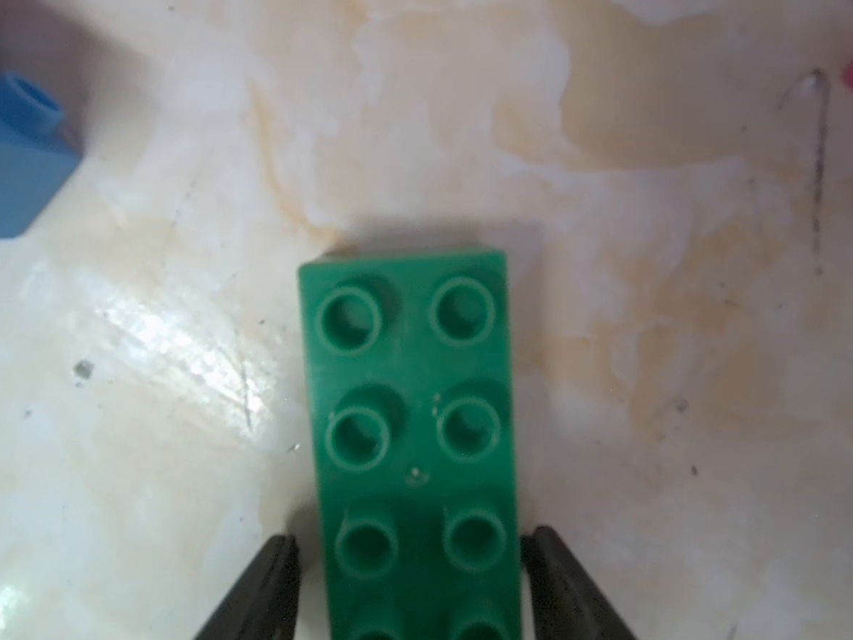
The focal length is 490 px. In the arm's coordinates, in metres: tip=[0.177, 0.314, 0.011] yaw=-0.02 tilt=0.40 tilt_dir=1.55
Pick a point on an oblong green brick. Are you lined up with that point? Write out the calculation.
Oblong green brick: pixel (415, 460)
Where the gripper would land: (416, 564)
Gap right in the picture ≈ -0.001 m
Gap up in the picture ≈ 0.026 m
Picture right, in the arm's axes = (cos(yaw), sin(yaw)) = (cos(-0.02), sin(-0.02)) = (1.000, -0.020)
Picture up, in the arm's axes = (-sin(yaw), cos(yaw)) = (0.020, 1.000)
Move = gap right × picture right + gap up × picture up = -0.001 × (1.000, -0.020) + 0.026 × (0.020, 1.000) = (0.000, 0.026) m
Target = tip + move = (0.177, 0.314) + (0.000, 0.026) = (0.177, 0.340) m
Distance to move = √(0.000² + 0.026²) = 0.026 m
Lined up (within 0.02 m)? 0.026 ≥ 0.02, so no
